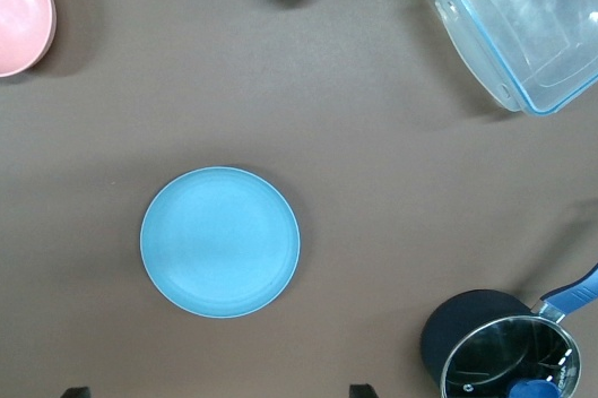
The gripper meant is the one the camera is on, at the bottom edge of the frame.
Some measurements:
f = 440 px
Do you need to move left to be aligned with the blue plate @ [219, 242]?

Yes.

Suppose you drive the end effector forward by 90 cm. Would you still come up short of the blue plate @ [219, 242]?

No.

